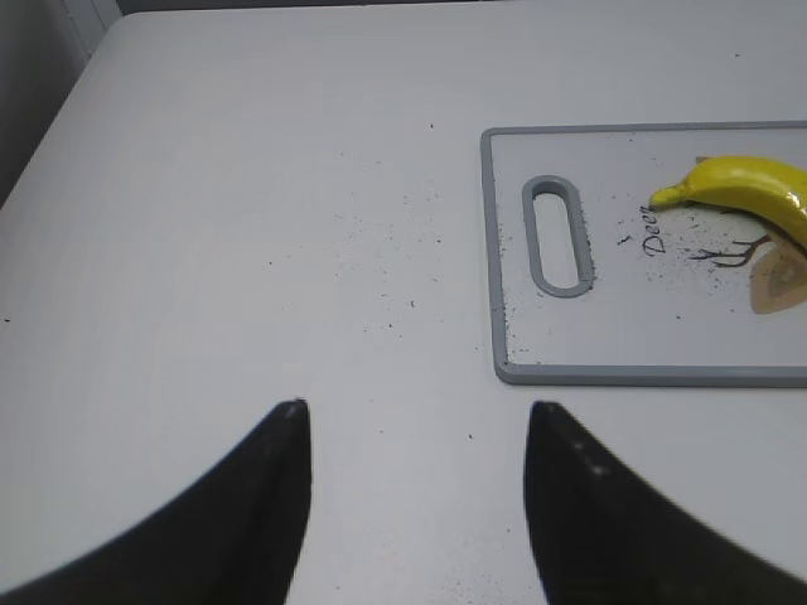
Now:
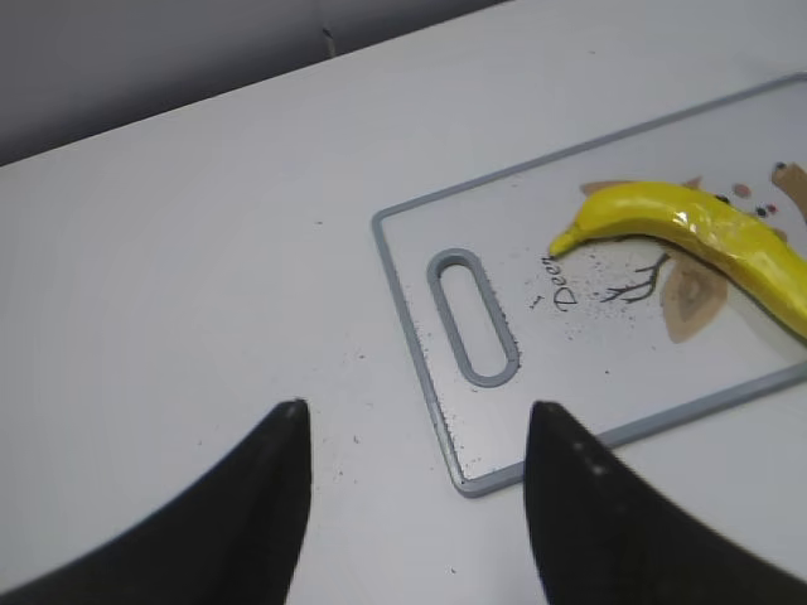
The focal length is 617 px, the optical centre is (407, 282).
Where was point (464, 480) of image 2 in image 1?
[507, 362]
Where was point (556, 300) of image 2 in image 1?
[645, 245]
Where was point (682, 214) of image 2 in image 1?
[795, 197]
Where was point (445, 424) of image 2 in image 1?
[503, 313]
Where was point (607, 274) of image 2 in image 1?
[702, 236]
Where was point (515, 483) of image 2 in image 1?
[551, 385]
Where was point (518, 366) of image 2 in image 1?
[590, 287]
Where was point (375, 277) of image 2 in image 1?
[471, 181]
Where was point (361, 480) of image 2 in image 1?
[406, 338]
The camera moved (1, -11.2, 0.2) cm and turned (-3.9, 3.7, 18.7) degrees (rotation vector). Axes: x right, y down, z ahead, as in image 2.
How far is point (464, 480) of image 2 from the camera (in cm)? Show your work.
Match in image 1: (507, 362)
Lens distortion: small
Without the rotation = (507, 362) rotated by (3.9, -3.7, -18.7) degrees = (480, 290)
Shift in y = 290 − 480 = -190 px
Pixels from centre = 290 − 282 = 8 px
Depth = (focal length × move down − pixels from centre × move ahead) / shift = (617 × (-11.2) − 8 × 0.2) / (-190) = (-6910.4 − 1.6) / (-190) = -6912 / (-190) = 36.4 cm
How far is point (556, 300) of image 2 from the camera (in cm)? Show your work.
Match in image 1: (645, 245)
Lens distortion: small
Without the rotation = (645, 245) rotated by (3.9, -3.7, -18.7) degrees = (572, 137)
Shift in y = 137 − 300 = -163 px
Pixels from centre = 137 − 282 = -145 px
Depth = (focal length × move down − pixels from centre × move ahead) / shift = (617 × (-11.2) − (-145) × 0.2) / (-163) = (-6910.4 − (-29)) / (-163) = -6881.4 / (-163) = 42.2 cm
